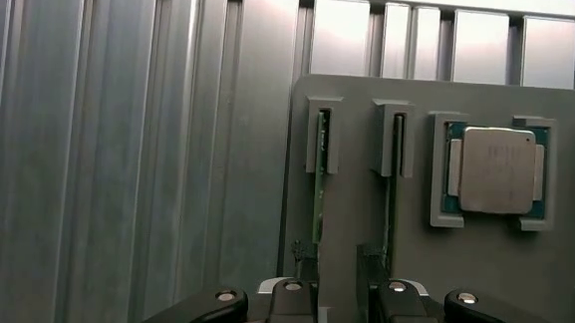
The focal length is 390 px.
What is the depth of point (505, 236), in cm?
21.0
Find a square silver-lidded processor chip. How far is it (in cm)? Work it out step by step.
Location: (499, 155)
Opposite edges: (495, 212), (500, 128)
Size in pixels = sqrt((500 - 495)^2 + (212 - 128)^2) = 84 px
Real size ≈ 4.3 cm
Distance from the camera = focal length * real size / size in pixels = 390 * 4.3 / 84 = 20.0 cm
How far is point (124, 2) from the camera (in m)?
0.22
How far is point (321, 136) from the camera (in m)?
0.19
